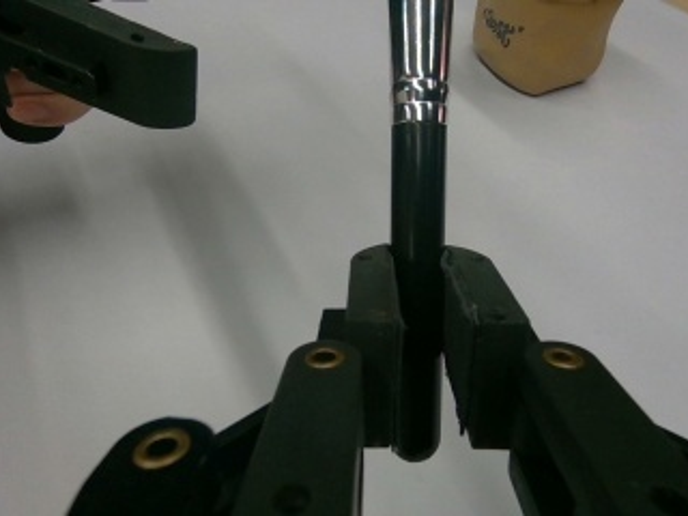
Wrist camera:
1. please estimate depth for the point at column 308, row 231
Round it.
23 centimetres.
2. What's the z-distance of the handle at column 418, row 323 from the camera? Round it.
9 centimetres.
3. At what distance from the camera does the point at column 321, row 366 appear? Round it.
6 centimetres.
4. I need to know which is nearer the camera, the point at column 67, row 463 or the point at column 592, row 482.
The point at column 592, row 482.
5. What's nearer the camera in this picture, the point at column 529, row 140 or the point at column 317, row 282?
The point at column 317, row 282.
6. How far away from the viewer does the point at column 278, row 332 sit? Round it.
19 centimetres.
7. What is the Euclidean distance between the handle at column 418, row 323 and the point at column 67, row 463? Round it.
15 centimetres.
